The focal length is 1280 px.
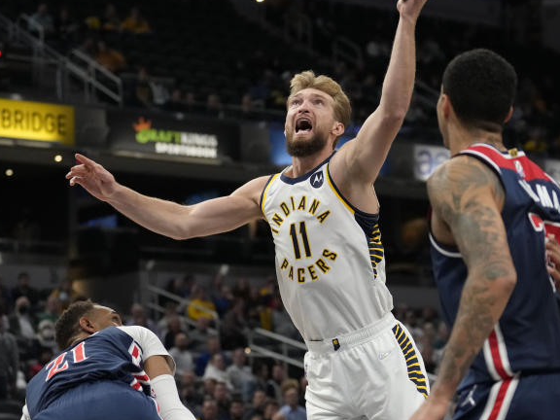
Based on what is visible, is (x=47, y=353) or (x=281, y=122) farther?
(x=281, y=122)

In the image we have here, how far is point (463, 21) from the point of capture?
130 ft

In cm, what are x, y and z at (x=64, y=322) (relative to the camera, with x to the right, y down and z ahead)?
(-103, 54, 608)

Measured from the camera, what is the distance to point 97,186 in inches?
254

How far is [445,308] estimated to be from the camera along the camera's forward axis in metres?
4.44

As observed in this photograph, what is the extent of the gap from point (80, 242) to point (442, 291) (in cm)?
2485

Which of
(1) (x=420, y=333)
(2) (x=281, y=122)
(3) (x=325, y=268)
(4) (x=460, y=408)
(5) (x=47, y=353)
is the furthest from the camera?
(2) (x=281, y=122)

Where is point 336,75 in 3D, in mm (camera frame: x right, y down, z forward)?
(1363, -3233, 30749)

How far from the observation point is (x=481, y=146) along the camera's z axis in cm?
441

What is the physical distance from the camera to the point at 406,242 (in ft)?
115

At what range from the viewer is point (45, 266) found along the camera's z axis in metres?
26.9

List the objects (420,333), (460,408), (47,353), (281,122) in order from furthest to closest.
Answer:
(281,122) → (420,333) → (47,353) → (460,408)

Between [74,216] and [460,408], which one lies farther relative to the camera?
[74,216]

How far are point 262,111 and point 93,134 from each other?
430 cm

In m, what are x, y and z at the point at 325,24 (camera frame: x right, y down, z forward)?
(1.23, -5.05, 34.95)

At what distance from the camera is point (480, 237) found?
416 cm

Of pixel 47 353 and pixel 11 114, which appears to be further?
pixel 11 114

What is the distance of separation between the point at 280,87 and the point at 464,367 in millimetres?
25451

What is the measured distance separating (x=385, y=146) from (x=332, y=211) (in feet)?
1.53

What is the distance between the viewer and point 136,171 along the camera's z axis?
27.3 m

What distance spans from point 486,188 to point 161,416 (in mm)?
2250

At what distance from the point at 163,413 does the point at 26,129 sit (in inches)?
750

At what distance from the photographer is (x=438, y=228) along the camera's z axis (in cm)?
439
